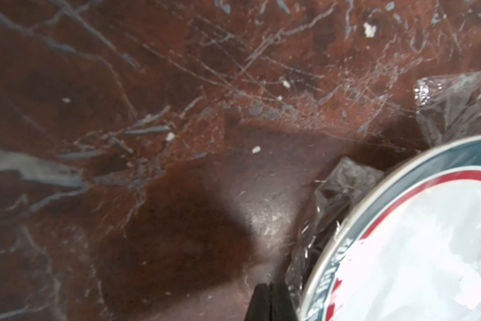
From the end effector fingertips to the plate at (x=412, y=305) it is 9 cm.
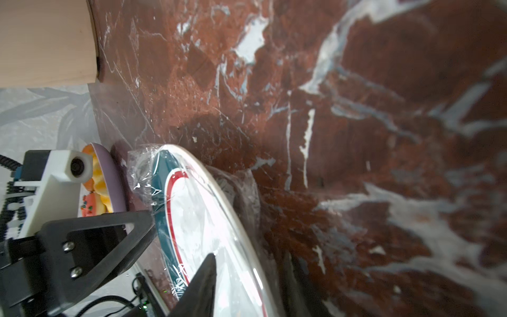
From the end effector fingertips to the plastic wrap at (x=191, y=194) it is 7 cm.
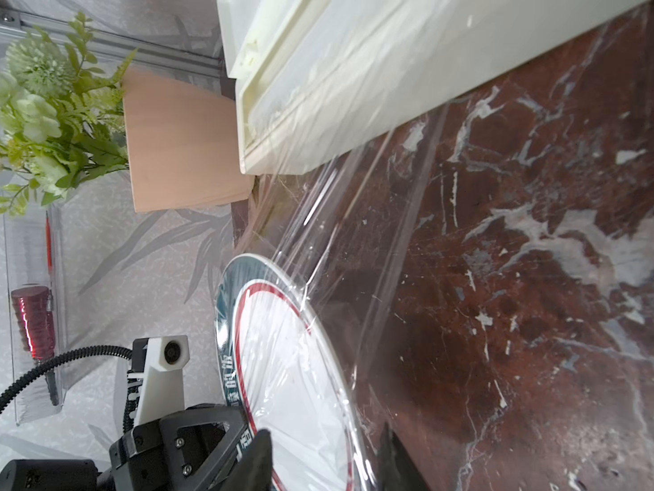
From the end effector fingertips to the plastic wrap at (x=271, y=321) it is 11 cm.
